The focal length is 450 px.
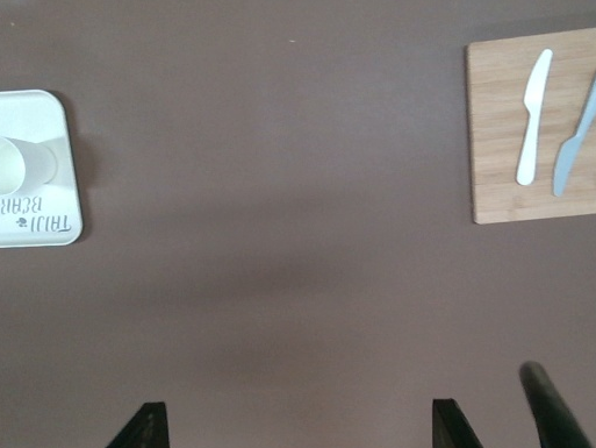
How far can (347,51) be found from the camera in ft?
1.98

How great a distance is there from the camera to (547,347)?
0.63 meters

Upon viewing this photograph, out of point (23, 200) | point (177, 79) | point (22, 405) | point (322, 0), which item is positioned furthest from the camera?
point (22, 405)

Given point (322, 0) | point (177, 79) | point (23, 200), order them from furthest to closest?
point (23, 200) → point (177, 79) → point (322, 0)

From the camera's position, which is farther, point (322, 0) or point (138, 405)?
point (138, 405)

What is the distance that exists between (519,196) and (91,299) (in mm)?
648

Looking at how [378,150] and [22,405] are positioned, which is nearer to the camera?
[378,150]

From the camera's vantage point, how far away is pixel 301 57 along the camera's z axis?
0.61 metres

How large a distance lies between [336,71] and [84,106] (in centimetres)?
35.8

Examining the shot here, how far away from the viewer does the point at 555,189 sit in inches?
23.10

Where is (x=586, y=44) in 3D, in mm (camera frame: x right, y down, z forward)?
(368, -229, 555)

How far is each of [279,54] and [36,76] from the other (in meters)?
0.34

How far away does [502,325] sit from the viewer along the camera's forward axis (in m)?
0.63

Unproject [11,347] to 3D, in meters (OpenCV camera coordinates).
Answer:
(-0.456, 0.197, 0.736)

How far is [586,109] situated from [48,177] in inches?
29.54

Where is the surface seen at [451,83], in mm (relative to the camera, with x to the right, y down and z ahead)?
(204, -187, 592)

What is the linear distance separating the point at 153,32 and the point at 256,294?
39.0 cm

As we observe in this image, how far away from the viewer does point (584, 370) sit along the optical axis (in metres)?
0.63

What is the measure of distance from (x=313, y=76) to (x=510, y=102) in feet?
0.86

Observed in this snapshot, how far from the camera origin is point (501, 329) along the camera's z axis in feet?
2.08

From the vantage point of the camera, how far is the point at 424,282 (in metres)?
0.64

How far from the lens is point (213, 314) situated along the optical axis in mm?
686

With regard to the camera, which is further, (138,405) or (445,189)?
(138,405)
